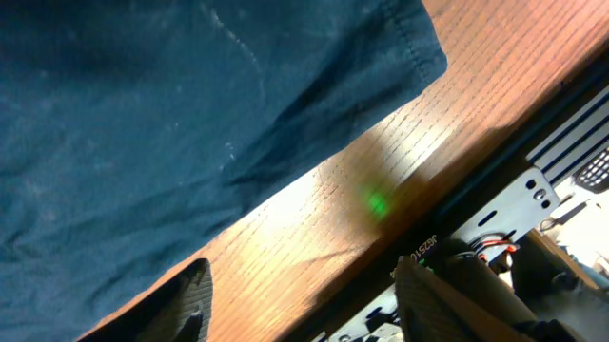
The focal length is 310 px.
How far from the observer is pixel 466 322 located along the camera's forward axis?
0.199 ft

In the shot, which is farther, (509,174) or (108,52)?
(509,174)

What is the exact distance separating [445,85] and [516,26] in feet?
0.153

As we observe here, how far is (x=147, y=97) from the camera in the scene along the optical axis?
134 millimetres

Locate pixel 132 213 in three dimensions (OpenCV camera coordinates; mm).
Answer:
(-89, 23, 162)

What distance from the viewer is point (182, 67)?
0.430ft

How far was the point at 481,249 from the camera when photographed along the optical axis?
0.207 m

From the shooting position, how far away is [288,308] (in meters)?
0.255

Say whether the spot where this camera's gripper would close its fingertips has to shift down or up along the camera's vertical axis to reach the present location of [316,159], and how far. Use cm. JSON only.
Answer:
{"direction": "up", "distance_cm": 4.0}

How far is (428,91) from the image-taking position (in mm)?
174

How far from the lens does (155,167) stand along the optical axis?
152 millimetres

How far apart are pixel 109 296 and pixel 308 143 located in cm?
15.3

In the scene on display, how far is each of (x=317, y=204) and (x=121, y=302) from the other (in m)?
0.137

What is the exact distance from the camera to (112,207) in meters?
0.157

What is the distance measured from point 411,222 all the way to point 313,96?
139 millimetres

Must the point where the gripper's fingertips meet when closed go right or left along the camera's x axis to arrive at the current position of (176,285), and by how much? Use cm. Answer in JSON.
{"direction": "left", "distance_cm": 3.1}

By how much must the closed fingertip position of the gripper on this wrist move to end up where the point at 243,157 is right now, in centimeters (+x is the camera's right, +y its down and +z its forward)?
(-3.0, -4.1, 6.7)

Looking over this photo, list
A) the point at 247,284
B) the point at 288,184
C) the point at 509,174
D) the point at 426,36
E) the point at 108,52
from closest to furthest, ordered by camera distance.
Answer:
the point at 108,52 < the point at 426,36 < the point at 288,184 < the point at 509,174 < the point at 247,284

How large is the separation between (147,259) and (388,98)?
0.162 meters

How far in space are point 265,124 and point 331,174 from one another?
0.182 ft

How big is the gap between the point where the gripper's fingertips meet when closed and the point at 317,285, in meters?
0.165

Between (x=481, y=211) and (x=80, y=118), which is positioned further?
(x=481, y=211)

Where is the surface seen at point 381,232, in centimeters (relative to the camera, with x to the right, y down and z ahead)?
(6.0, 4.7, 23.3)

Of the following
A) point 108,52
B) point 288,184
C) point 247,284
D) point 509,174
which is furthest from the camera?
point 247,284

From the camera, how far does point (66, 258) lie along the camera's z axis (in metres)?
0.165

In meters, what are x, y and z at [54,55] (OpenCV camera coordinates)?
(-0.094, -0.043, 0.116)

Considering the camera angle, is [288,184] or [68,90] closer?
[68,90]
